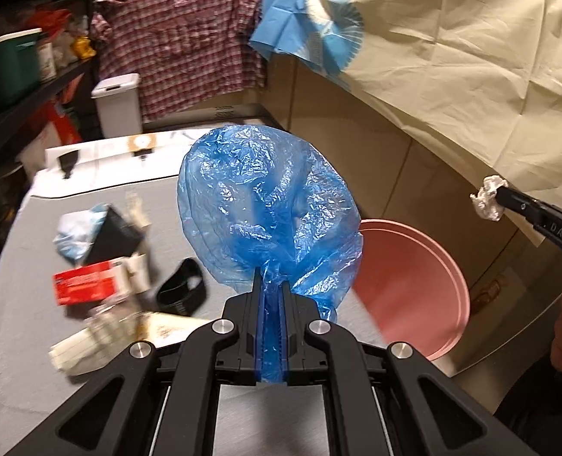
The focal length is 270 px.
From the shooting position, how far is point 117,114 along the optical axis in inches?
33.18

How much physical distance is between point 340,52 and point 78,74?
86.8 centimetres

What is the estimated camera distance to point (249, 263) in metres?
0.12

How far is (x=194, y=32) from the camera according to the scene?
90.1cm

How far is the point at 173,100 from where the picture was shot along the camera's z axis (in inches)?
42.69

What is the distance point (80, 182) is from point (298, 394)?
0.46 m

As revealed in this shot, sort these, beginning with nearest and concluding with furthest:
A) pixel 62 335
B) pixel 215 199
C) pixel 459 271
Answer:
pixel 215 199
pixel 62 335
pixel 459 271

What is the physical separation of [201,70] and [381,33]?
919 mm

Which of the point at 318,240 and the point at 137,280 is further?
the point at 137,280

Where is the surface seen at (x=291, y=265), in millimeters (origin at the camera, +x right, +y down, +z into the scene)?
(5, 17, 119)

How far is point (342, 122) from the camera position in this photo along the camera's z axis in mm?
725

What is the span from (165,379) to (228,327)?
1.05 inches

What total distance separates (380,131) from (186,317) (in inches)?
22.97

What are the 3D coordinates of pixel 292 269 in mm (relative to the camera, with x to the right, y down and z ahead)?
(5, 19, 119)

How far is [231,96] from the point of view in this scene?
1.24 metres

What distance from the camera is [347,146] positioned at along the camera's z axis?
0.73m

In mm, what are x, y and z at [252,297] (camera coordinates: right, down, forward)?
(-10, 26, 96)

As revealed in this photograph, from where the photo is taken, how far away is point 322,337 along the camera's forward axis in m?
0.07

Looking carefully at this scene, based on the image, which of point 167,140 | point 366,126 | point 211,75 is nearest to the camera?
point 167,140

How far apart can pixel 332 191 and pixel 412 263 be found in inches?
14.78

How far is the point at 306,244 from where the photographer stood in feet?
0.41

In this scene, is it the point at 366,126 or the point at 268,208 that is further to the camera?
the point at 366,126

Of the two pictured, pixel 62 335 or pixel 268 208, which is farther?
pixel 62 335
